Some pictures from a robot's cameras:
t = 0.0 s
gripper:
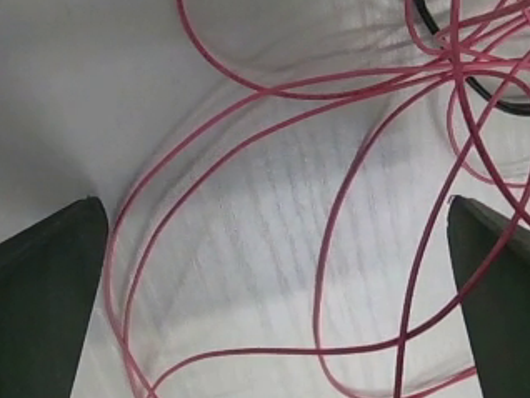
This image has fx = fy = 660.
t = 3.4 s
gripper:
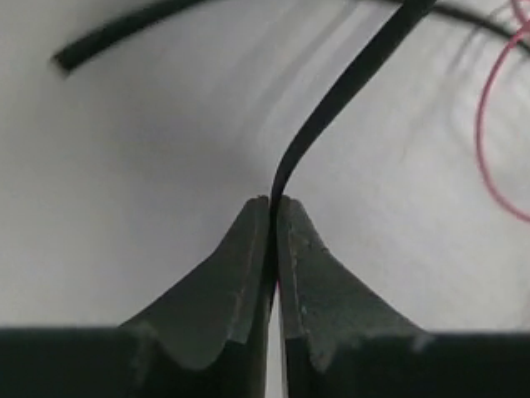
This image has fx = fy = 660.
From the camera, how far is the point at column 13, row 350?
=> Seen from the camera, the point at column 13, row 350 lies at a depth of 3.4 cm.
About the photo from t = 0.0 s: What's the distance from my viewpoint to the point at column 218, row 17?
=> Seen from the camera, the point at column 218, row 17 lies at a depth of 13.4 cm.
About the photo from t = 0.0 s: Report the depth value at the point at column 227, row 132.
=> By my estimate, the point at column 227, row 132 is 15.0 cm from the camera.
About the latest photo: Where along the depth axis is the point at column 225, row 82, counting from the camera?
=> The photo places the point at column 225, row 82 at a depth of 14.6 cm.
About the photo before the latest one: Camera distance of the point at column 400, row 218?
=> The range from the camera to the point at column 400, row 218 is 17.6 cm.
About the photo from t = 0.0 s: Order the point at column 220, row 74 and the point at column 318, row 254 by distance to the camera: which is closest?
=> Of the point at column 220, row 74 and the point at column 318, row 254, the one in front from the camera's view is the point at column 220, row 74.
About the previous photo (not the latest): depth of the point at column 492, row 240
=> The point at column 492, row 240 is at a depth of 12.0 cm.
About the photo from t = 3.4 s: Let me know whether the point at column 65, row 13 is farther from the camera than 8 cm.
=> yep
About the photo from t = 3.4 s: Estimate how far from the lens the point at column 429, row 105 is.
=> From the lens, the point at column 429, row 105 is about 14.6 cm away.
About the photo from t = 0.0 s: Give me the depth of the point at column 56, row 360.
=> The point at column 56, row 360 lies at roughly 12.3 cm from the camera.
